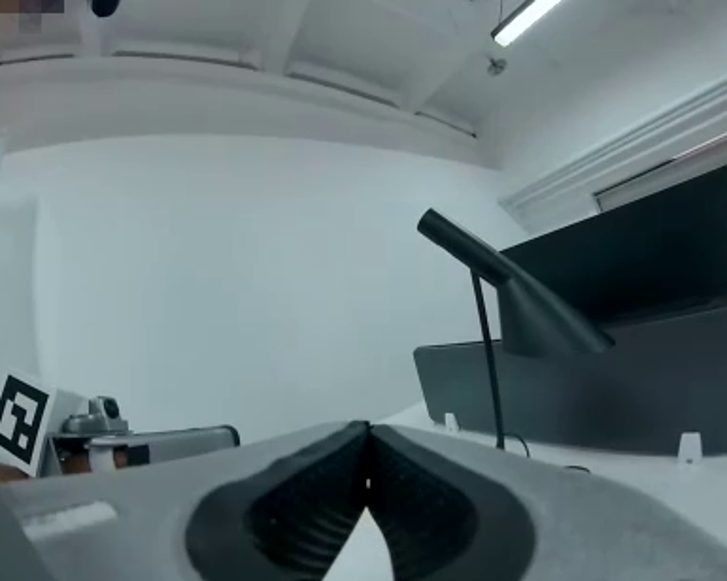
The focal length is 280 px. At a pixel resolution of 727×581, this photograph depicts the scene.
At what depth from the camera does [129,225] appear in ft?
4.24

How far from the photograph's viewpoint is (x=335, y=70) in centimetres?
245.0

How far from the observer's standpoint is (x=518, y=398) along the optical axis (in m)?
0.60

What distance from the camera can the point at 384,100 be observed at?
2.75 m

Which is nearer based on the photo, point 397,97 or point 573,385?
point 573,385

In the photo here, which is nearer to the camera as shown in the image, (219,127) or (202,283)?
(202,283)

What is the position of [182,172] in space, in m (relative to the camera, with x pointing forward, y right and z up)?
(1.495, -1.105, 0.718)

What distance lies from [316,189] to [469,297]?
152.4cm

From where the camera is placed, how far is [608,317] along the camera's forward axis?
1.782ft

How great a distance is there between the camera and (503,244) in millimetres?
2865

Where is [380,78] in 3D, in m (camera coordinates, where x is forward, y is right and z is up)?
(2.641, 0.184, 2.279)

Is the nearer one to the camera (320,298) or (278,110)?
(320,298)

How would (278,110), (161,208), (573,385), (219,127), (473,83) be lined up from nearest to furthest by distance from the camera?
(573,385) < (161,208) < (219,127) < (278,110) < (473,83)

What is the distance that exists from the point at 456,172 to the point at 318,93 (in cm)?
158.2

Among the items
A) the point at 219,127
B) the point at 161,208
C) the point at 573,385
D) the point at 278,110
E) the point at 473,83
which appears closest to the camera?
the point at 573,385

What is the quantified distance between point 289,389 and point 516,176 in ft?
11.27

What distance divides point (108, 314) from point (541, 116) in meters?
4.27

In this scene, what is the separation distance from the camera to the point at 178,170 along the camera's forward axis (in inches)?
58.42

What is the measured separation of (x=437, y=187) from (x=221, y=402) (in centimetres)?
243.0

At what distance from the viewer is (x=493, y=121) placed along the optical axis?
10.586 feet

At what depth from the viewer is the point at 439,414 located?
0.84 m

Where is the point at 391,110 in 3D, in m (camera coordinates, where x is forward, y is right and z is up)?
(2.737, 0.304, 1.923)

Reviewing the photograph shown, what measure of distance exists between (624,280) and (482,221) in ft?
8.06
